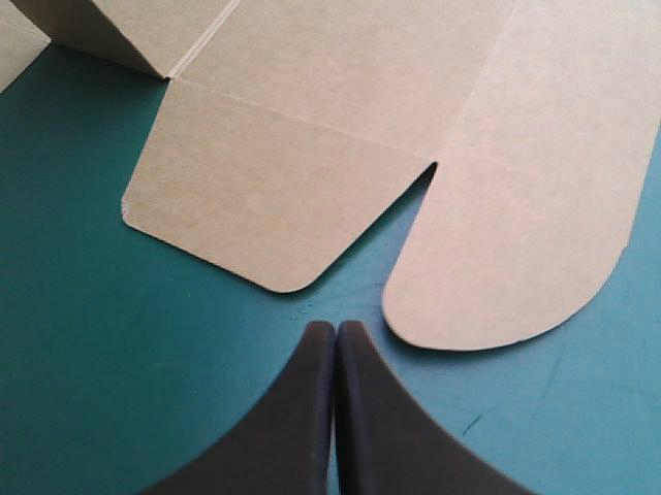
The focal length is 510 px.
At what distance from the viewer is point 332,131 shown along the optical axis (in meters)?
0.30

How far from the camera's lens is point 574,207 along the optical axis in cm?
26.0

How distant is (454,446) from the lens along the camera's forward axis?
0.236ft

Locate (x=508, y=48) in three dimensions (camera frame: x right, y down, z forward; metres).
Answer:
(0.110, -0.108, 0.316)

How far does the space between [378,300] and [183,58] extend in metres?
0.21

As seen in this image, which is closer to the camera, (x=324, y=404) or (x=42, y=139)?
(x=324, y=404)

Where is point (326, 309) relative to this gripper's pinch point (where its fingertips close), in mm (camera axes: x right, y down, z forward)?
(-3, 10, 128)

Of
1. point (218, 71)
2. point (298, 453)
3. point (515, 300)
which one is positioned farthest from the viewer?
point (218, 71)

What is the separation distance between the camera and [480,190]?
27.1 centimetres

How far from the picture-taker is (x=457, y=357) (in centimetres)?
23.5

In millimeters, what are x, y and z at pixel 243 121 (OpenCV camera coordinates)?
(-52, -62, 310)

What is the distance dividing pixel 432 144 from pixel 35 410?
240 millimetres

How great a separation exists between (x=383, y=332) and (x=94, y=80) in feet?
0.82

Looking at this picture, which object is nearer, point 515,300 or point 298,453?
point 298,453

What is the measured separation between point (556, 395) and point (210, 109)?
0.24 meters

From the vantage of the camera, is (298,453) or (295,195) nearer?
(298,453)

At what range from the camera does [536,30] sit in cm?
32.1

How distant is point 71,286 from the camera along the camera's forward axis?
0.879 feet

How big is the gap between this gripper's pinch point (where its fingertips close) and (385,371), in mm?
30

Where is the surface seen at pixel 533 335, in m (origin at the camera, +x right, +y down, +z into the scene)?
(0.092, 0.051, 0.233)

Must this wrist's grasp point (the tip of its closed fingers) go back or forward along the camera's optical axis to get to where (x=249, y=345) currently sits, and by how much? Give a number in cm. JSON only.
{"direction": "forward", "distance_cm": 12.3}

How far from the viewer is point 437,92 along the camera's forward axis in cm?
30.8

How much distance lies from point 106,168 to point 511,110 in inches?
9.36

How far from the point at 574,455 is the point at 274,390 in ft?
0.59

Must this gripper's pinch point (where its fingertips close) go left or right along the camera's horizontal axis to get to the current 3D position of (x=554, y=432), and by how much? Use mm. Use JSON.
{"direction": "right", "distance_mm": 93}

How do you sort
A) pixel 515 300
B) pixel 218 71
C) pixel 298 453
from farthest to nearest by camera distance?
pixel 218 71 → pixel 515 300 → pixel 298 453

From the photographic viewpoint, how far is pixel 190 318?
0.835 feet
